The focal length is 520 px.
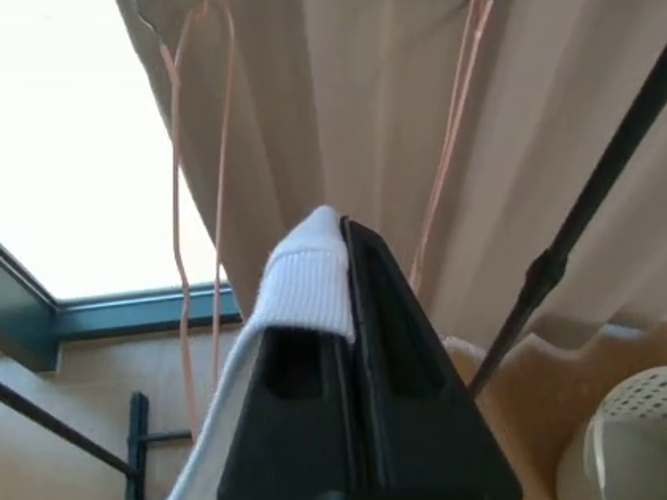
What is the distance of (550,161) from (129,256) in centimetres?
93.1

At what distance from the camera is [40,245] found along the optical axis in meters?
1.138

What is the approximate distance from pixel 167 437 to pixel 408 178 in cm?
91.8

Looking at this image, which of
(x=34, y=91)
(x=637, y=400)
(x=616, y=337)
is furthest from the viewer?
(x=616, y=337)

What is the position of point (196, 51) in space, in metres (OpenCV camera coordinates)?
(-0.144, -0.207, 0.525)

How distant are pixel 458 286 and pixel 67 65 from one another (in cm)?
76.6

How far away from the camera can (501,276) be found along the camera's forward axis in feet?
3.436

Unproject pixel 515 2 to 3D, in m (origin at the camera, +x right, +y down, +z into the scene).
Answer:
(0.172, -0.236, 0.500)

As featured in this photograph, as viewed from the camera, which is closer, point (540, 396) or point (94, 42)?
point (94, 42)

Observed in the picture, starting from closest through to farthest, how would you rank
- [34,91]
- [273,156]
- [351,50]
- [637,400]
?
[351,50] < [273,156] < [34,91] < [637,400]

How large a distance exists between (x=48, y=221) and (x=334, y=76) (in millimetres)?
824

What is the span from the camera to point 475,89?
1.951ft

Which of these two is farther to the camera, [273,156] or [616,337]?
[616,337]

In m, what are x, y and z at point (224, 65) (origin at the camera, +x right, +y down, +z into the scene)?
(-0.115, -0.194, 0.533)

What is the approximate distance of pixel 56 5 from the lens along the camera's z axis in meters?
0.716

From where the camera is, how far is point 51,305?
1.349 m

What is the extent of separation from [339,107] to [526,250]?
0.534m

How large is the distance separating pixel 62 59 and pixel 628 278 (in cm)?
110.6

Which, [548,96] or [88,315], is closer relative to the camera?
[548,96]

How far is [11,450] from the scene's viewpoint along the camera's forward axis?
122.2 centimetres

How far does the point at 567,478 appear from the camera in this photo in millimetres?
1119

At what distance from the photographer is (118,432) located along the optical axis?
124.6cm

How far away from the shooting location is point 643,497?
1173 millimetres
